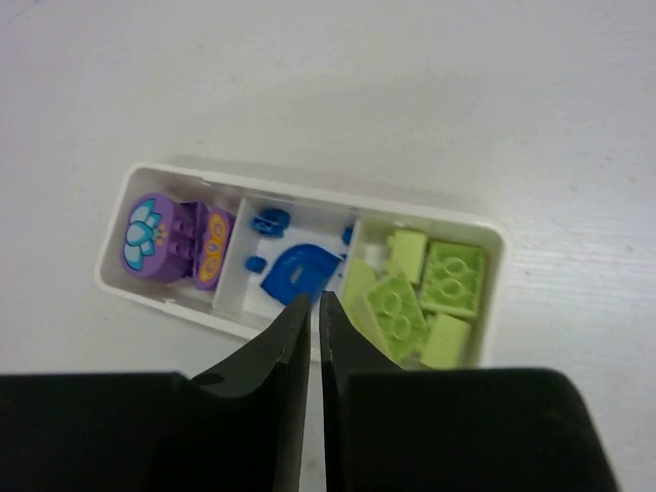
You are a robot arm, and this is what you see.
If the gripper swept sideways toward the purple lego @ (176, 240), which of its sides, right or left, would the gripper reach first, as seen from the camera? right
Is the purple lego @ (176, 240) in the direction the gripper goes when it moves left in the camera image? yes
